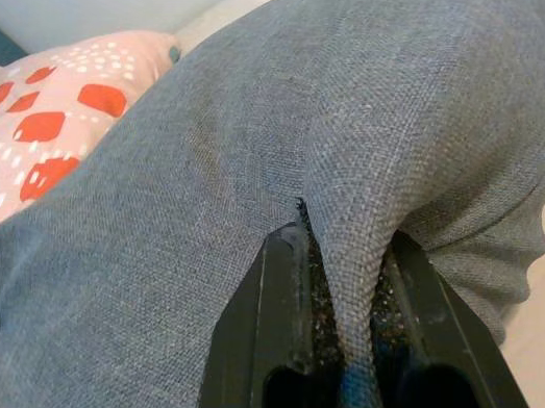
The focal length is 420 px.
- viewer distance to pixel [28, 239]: 14.6 cm
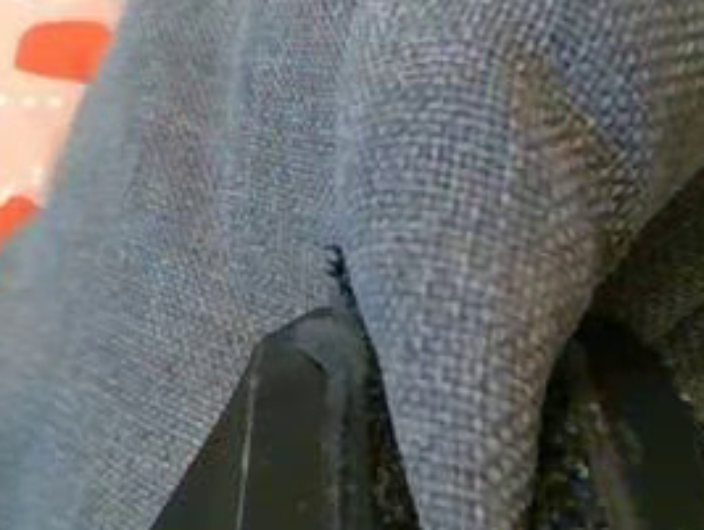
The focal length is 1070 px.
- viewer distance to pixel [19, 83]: 54.6 cm
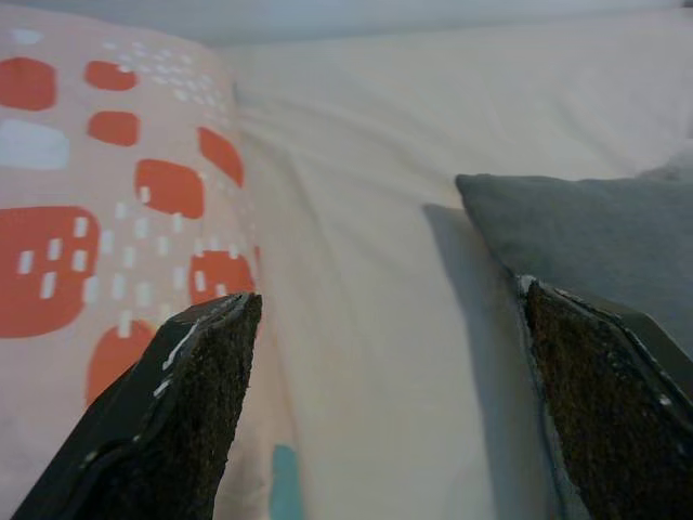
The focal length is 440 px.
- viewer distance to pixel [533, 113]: 63.0 cm
